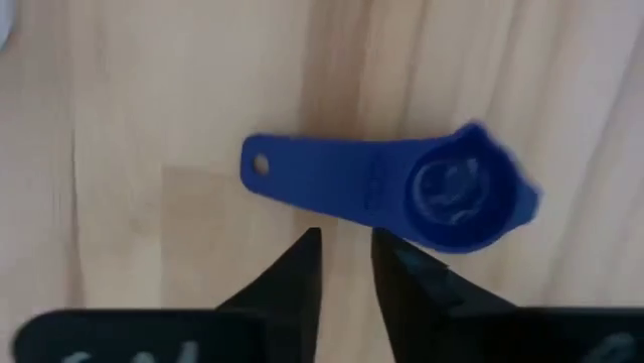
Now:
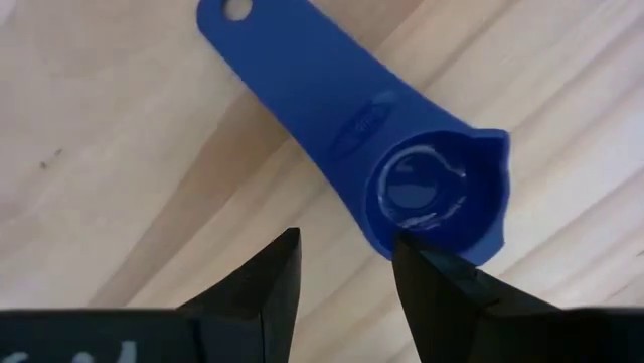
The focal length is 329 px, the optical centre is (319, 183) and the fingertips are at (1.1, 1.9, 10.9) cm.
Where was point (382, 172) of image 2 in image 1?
[413, 193]
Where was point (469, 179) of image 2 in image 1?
[480, 162]
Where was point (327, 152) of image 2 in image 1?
[365, 212]
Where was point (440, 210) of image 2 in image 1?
[477, 194]
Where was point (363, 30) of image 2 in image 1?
[337, 126]
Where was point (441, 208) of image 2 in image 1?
[477, 192]
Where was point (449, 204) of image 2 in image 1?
[480, 187]
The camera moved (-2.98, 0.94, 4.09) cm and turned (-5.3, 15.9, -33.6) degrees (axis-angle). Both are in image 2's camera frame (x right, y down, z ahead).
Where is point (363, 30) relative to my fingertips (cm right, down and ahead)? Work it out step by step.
Match in image 1: (337, 126)
Lens distortion: small
With the camera's turn undone = (337, 126) rotated by (5.3, -15.9, 33.6) degrees = (288, 89)
Shift in x = 288 − 363 = -75 px
Pixels from centre = 288 − 319 = -31 px
Depth = (focal length × move right − pixels from centre × move ahead) / shift = (329 × (-2.98) − (-31) × 4.09) / (-75) = (-980.42 − (-126.79)) / (-75) = -853.63 / (-75) = 11.4 cm
Right of the camera = (x − centre x) × depth / focal length = (363 − 319) × 11.4 / 329 = 1.5 cm
Down from the camera = (y − centre y) × depth / focal length = (30 − 183) × 11.4 / 329 = -5.3 cm
Offset = (right, down, depth) − fingertips = (1.5, -5.3, 11.4) − (1.1, 1.9, 10.9) = (0.4, -7.2, 0.5) cm
If I closed now, would that point be between the fingertips? no
